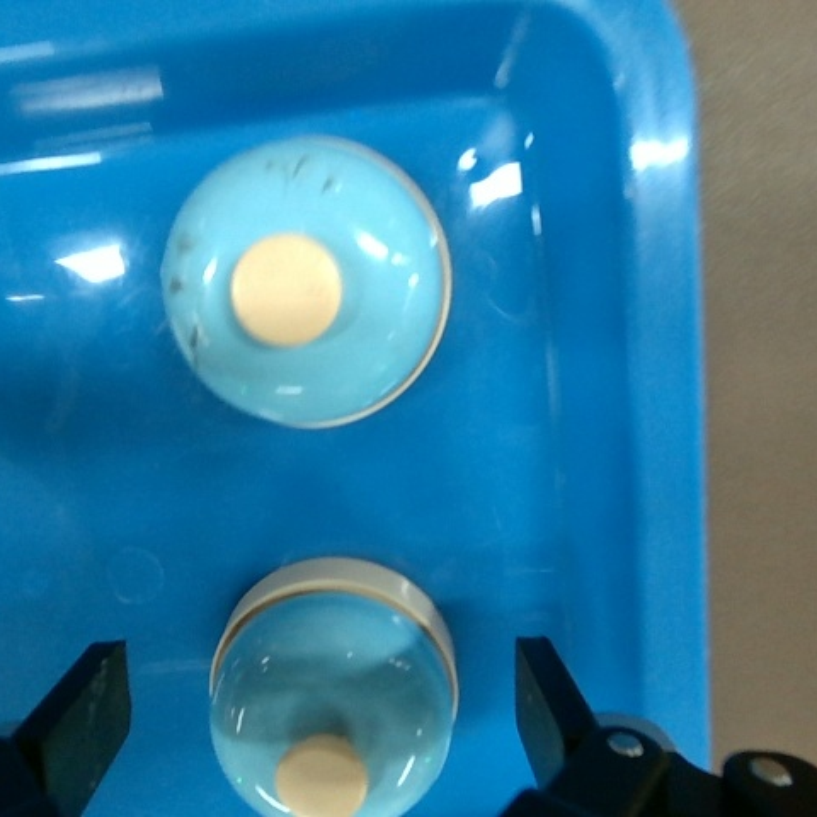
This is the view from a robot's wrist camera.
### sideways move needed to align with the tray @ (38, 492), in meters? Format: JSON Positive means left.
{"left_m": 0.076}

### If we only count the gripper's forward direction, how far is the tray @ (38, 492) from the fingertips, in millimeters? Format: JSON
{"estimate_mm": 15}

